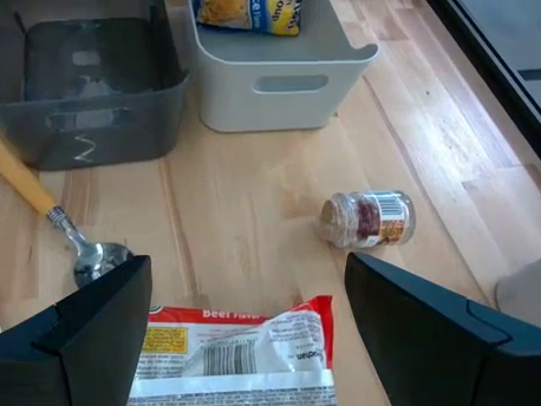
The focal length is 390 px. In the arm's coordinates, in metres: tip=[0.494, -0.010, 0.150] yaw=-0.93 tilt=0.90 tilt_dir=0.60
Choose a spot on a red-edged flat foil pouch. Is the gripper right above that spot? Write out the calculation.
Red-edged flat foil pouch: pixel (235, 347)
Going straight down, the gripper lands at: (227, 357)
Offset right in the image ≈ 0.005 m
Offset up in the image ≈ 0.005 m
Image right, in the arm's axes = (cos(yaw), sin(yaw)) = (cos(-0.93), sin(-0.93)) = (0.598, -0.802)
Image up, in the arm's axes = (-sin(yaw), cos(yaw)) = (0.802, 0.598)
Move = offset right × image right + offset up × image up = 0.005 × (0.598, -0.802) + 0.005 × (0.802, 0.598) = (0.007, -0.001) m
New position = tip + move = (0.494, -0.010) + (0.007, -0.001) = (0.501, -0.011) m
Distance to move = √(0.007² + (-0.001)²) = 0.007 m
Lined up (within 0.02 m)? 0.007 < 0.02, so yes
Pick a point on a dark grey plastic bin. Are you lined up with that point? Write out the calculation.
Dark grey plastic bin: pixel (76, 82)
Going straight down, the gripper lands at: (227, 357)
Offset right in the image ≈ -0.134 m
Offset up in the image ≈ 0.235 m
Image right, in the arm's axes = (cos(yaw), sin(yaw)) = (cos(-0.93), sin(-0.93)) = (0.598, -0.802)
Image up, in the arm's axes = (-sin(yaw), cos(yaw)) = (0.802, 0.598)
Move = offset right × image right + offset up × image up = -0.134 × (0.598, -0.802) + 0.235 × (0.802, 0.598) = (0.108, 0.248) m
New position = tip + move = (0.494, -0.010) + (0.108, 0.248) = (0.602, 0.238) m
Distance to move = √(0.108² + 0.248²) = 0.270 m
Lined up (within 0.02 m)? 0.270 ≥ 0.02, so no
